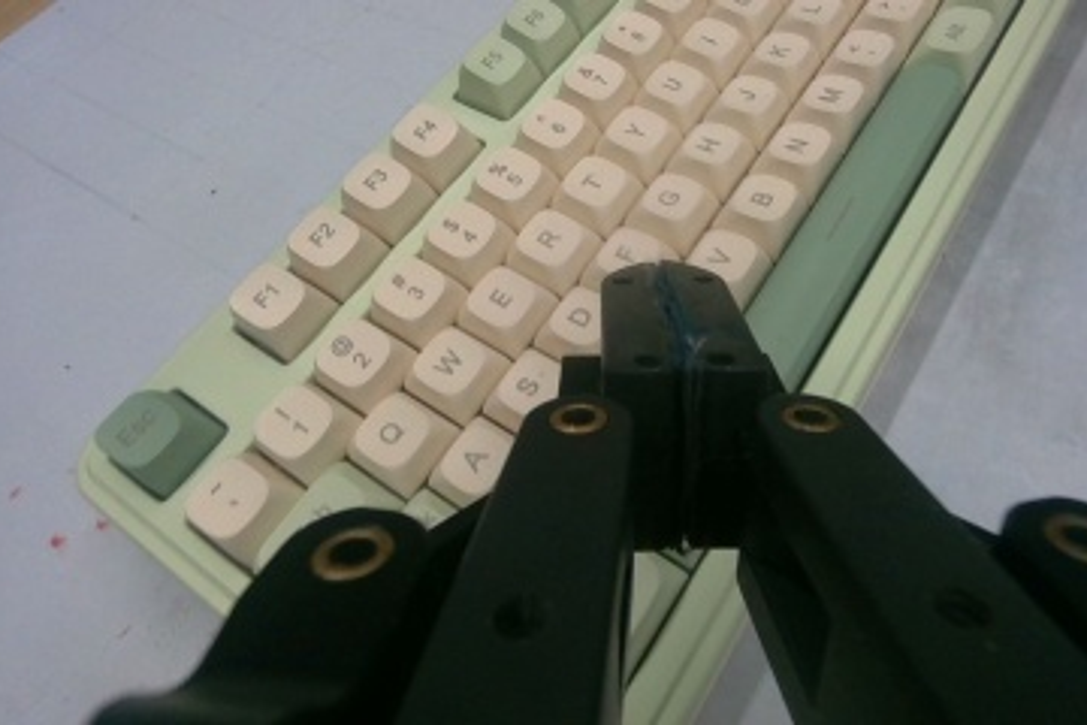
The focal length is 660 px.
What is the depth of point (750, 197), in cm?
15.3
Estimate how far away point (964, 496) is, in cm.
14.4
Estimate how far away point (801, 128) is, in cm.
16.1
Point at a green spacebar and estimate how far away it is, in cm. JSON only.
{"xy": [801, 300], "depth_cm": 14.1}
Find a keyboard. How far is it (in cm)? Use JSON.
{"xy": [744, 137], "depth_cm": 16.3}
